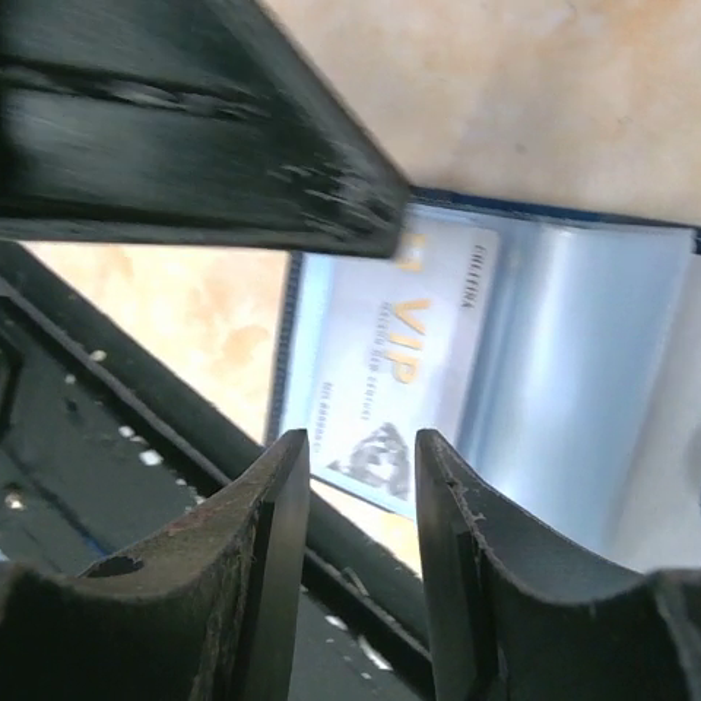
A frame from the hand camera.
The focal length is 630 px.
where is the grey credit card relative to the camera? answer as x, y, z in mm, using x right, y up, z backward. (9, 15, -194)
